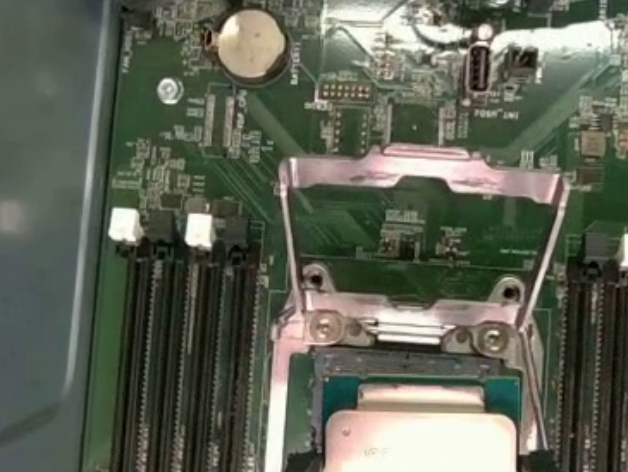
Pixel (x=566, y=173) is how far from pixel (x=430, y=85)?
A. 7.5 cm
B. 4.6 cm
B

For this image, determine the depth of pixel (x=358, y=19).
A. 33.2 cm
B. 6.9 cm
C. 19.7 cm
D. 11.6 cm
C

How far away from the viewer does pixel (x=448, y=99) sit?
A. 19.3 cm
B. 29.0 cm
A

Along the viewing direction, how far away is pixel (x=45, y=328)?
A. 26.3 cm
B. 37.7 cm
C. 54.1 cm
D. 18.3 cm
D

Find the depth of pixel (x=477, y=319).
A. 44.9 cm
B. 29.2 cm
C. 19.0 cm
C

